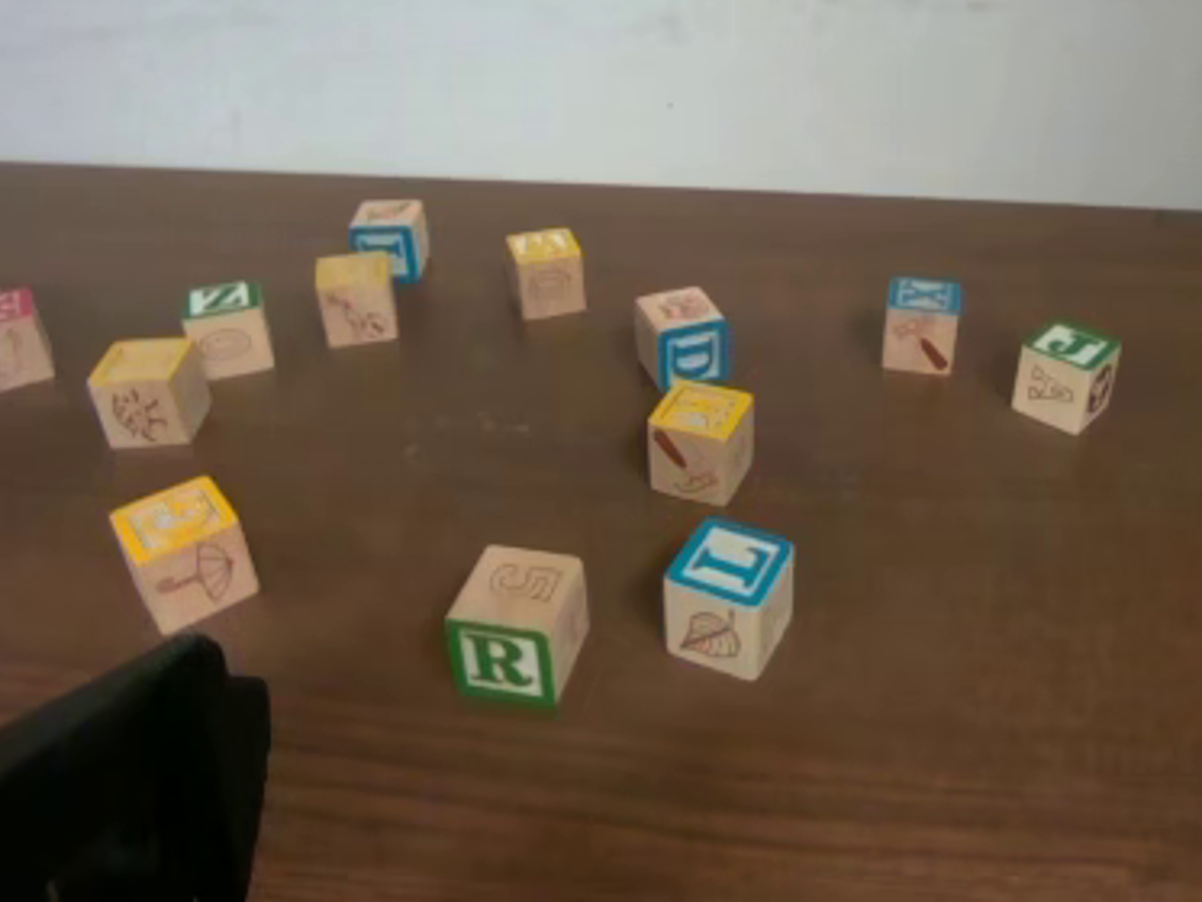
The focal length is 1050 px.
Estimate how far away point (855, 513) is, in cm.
37.6
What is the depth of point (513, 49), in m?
0.601
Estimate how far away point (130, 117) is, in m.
0.637
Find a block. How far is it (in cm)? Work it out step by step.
Location: (520, 610)
Edges: (506, 701), (527, 551)
Span in pixels = √((527 − 506)² + (701 − 551)²) = 151 px
Actual span ≈ 4.3 cm
Distance = focal length × actual span / span in pixels = 1050 × 4.3 / 151 = 29.9 cm
